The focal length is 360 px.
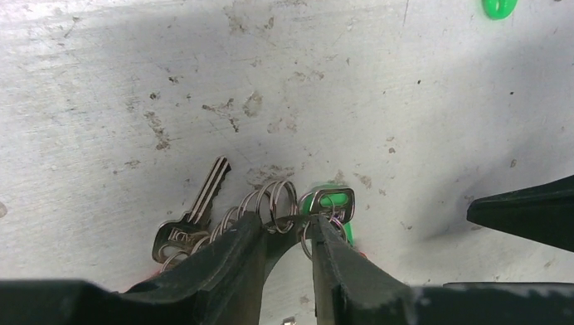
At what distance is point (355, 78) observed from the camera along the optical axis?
0.163 metres

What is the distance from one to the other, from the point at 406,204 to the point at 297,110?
0.280 feet

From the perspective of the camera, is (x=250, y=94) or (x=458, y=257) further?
(x=458, y=257)

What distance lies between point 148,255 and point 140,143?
0.049 m

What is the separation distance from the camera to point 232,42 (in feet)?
0.463

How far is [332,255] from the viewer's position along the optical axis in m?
0.094

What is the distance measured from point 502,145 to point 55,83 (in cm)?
22.4

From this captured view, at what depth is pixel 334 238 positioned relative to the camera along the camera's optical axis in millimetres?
109

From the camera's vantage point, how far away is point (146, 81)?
134 millimetres

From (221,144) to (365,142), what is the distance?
70mm

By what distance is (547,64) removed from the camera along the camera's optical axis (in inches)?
8.03

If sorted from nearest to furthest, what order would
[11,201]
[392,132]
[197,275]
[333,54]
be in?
[197,275], [11,201], [333,54], [392,132]

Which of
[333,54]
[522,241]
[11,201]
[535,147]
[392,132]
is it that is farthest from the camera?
[522,241]

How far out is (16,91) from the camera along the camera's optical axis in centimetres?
12.1

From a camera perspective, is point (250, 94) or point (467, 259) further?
point (467, 259)

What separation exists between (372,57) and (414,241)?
10.9 cm

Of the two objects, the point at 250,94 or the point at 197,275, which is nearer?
the point at 197,275

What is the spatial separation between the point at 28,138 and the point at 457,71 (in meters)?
0.189

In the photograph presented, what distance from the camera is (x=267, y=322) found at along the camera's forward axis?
18.4 centimetres

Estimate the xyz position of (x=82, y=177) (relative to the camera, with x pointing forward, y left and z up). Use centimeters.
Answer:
(13.5, 7.6, -0.6)

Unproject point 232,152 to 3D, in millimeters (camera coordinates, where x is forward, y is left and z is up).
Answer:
(153, 23, 4)

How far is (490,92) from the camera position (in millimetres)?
195

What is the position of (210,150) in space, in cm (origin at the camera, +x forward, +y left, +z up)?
(14.9, 3.1, 0.5)
